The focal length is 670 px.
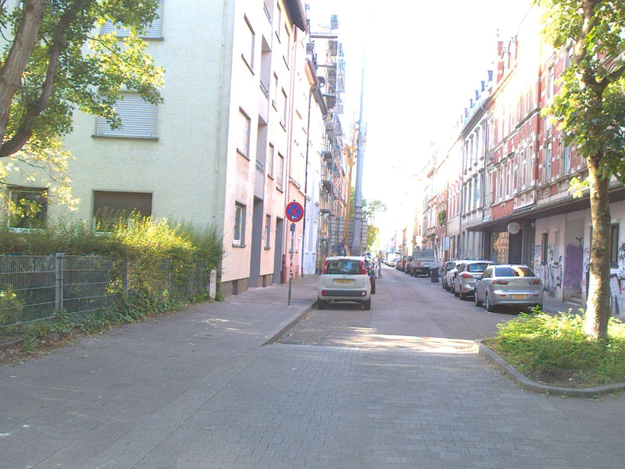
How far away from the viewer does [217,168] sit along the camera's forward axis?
19124mm

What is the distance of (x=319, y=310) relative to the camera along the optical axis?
1956 cm

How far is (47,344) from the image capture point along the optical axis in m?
9.00

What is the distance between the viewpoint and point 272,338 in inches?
470

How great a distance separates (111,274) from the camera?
11505 millimetres

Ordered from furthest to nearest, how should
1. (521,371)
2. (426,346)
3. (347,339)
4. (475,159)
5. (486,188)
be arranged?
(475,159) > (486,188) > (347,339) > (426,346) > (521,371)

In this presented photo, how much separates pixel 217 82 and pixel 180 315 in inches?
298

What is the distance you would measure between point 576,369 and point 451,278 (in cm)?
2506

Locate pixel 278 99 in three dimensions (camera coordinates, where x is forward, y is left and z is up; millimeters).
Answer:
(28431, 1419, 5483)

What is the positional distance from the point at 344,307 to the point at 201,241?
535 cm

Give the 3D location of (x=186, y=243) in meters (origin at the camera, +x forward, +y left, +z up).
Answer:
(15.30, 2.84, -0.19)

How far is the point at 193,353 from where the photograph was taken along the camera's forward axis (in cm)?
964

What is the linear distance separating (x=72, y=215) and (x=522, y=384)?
1510 cm

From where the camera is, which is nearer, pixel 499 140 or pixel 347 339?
pixel 347 339

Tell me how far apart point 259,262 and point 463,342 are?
14241 mm

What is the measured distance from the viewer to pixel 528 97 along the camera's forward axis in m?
33.4

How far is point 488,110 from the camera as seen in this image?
1831 inches

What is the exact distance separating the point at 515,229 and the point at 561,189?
5.16 meters

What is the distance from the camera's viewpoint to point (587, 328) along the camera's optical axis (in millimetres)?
10621

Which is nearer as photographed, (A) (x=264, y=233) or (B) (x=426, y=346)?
(B) (x=426, y=346)

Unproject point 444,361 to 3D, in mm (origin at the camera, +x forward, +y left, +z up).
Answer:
(9711, -1933, -1773)

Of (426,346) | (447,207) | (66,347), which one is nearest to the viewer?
(66,347)

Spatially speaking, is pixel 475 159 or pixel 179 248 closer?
pixel 179 248
